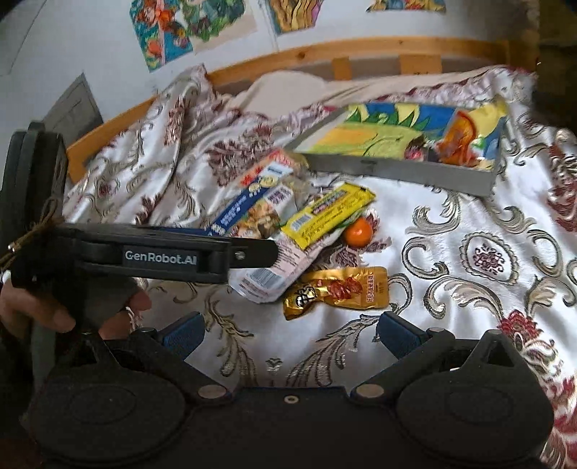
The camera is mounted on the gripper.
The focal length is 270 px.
(1) What's the depth of the small orange ball at pixel <358, 231> in this frame?
[A] 17.1 centimetres [B] 28.6 centimetres
Solution: B
(2) Say whether the yellow packet at pixel <328, 216> is located less than 10 centimetres from the camera that shot this.
[A] Yes [B] No
Solution: B
(3) How far does the orange packet at pixel <465, 140> lie from the point of view of this shot?
[A] 7.7 centimetres [B] 25.2 centimetres [C] 11.4 centimetres [D] 17.0 centimetres
Solution: B
(4) the depth at the grey tray at pixel <396, 170>?
[A] 17.9 centimetres [B] 31.6 centimetres
Solution: B
